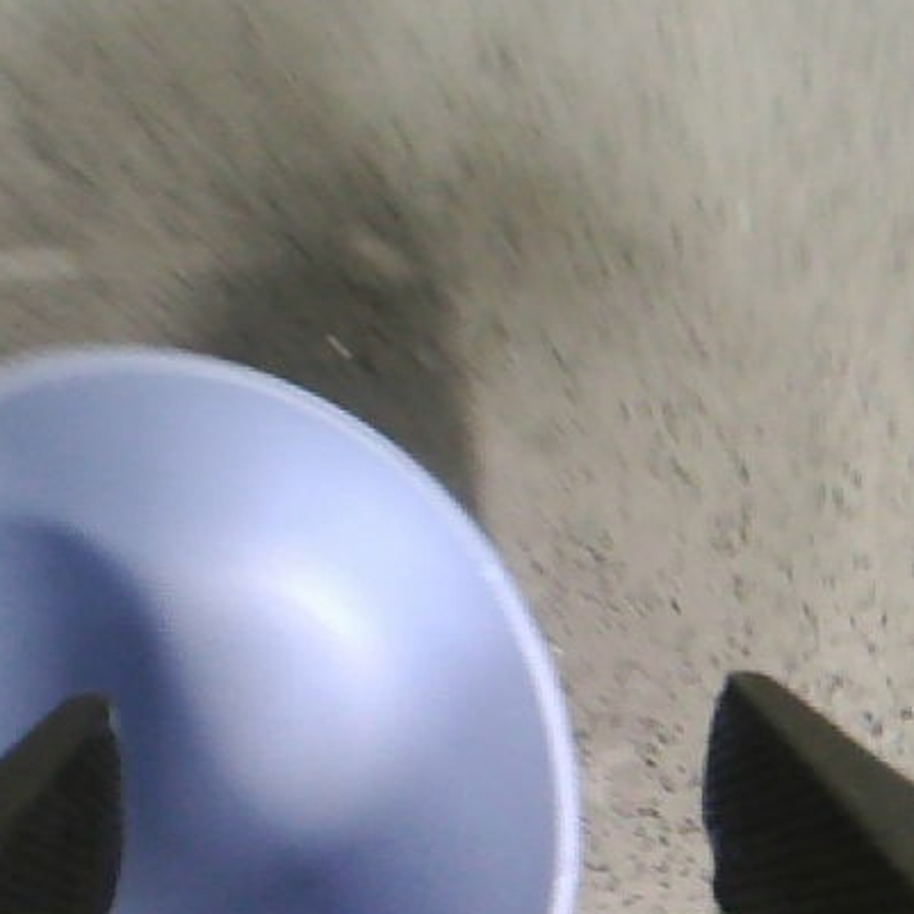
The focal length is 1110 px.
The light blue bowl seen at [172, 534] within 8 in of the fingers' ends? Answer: Yes.
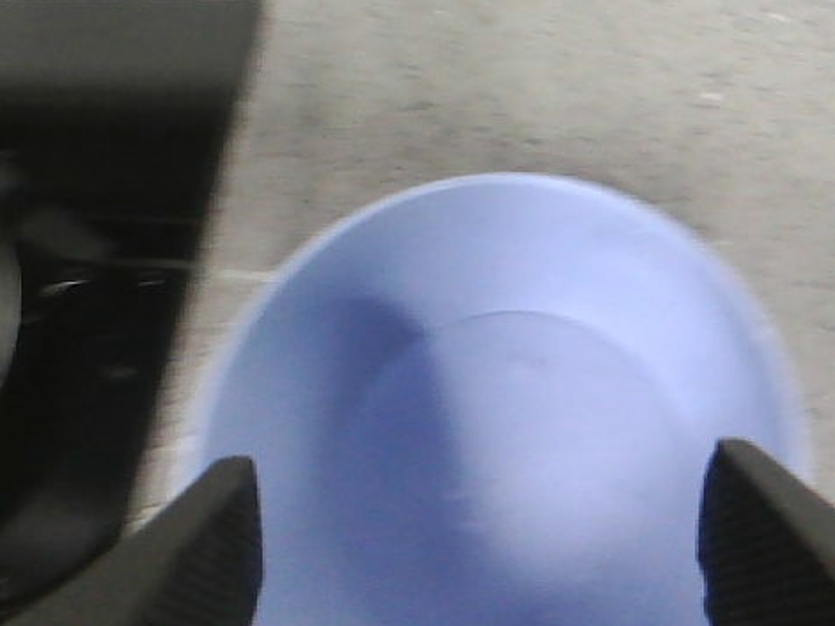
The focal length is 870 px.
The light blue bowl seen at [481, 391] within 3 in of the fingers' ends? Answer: No.
